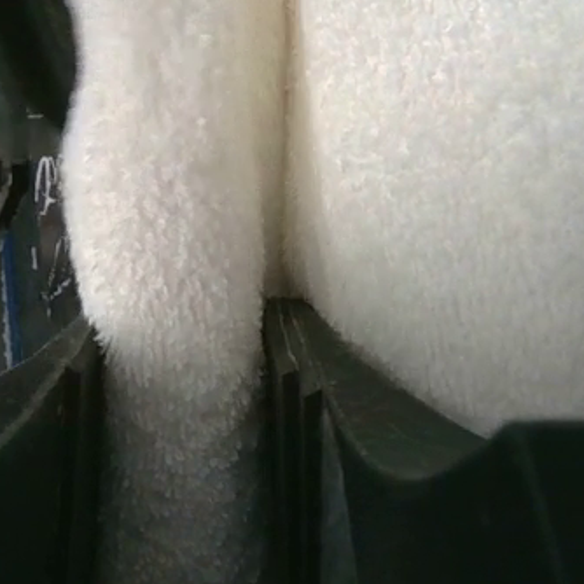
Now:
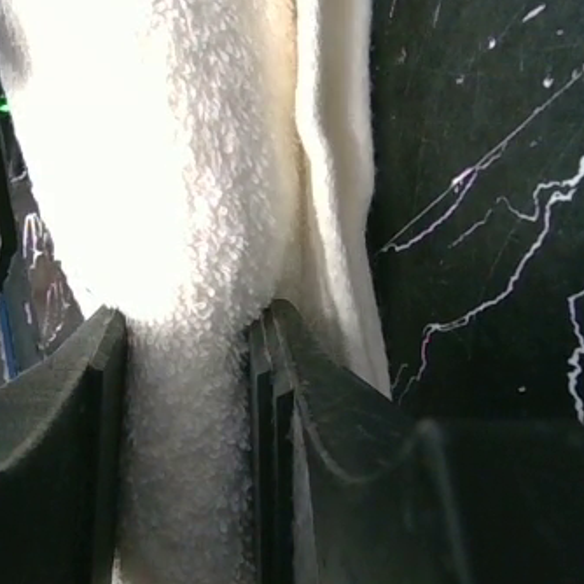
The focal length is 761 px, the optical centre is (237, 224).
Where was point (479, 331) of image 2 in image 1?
moved
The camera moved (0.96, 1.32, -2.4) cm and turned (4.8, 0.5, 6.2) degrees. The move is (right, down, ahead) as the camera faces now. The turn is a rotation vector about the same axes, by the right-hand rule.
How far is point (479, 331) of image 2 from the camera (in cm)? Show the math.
Same point in image 1: it moved, so can't triangulate
Depth ≈ 12.2 cm
